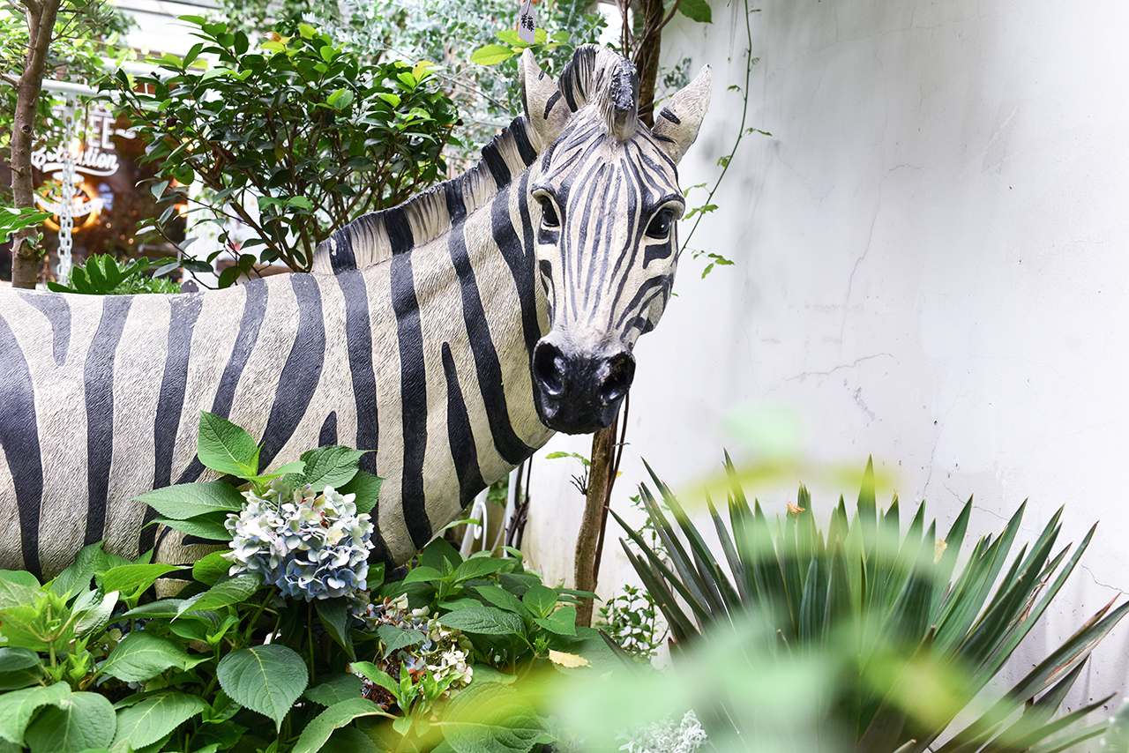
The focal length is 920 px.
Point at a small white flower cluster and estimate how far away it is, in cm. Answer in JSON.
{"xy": [302, 540], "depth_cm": 102.2}
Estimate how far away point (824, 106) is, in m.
1.529
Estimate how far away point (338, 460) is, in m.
1.078
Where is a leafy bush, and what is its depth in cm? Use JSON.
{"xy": [286, 137], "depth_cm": 174.1}
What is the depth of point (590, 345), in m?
0.975
